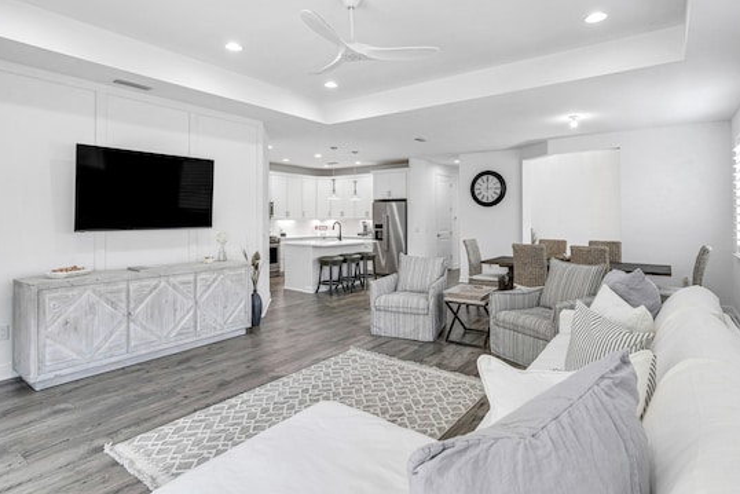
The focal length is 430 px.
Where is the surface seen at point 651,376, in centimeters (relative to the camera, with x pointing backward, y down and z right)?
(-134, 39, 85)

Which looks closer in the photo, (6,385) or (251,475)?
(251,475)

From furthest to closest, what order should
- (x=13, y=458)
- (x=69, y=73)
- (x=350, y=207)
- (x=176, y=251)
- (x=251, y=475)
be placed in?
(x=350, y=207)
(x=176, y=251)
(x=69, y=73)
(x=13, y=458)
(x=251, y=475)

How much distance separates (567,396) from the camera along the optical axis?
2.94ft

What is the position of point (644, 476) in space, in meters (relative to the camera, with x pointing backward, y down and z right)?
(-0.83, 0.43, 0.52)

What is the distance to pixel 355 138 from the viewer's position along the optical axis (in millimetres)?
6747

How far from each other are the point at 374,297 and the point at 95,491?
3.12 m

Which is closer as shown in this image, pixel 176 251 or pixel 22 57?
pixel 22 57

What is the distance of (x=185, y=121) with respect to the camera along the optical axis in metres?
4.74

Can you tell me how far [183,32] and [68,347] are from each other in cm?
277

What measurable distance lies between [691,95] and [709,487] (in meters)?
5.03

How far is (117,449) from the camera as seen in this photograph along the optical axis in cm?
247

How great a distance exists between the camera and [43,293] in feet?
10.7

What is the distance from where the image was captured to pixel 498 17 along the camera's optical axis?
3319 mm

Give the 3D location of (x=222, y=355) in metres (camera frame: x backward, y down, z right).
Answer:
(-4.14, 1.05, -1.44)

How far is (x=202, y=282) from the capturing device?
4.41 metres

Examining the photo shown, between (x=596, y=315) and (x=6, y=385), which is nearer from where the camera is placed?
(x=596, y=315)

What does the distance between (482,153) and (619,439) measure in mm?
7786

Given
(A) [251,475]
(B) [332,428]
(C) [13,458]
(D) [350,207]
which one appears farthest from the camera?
(D) [350,207]

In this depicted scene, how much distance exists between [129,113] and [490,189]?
6.04 metres

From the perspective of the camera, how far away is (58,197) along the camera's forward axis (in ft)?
12.4

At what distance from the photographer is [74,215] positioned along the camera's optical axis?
380cm

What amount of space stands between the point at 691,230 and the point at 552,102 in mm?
2956
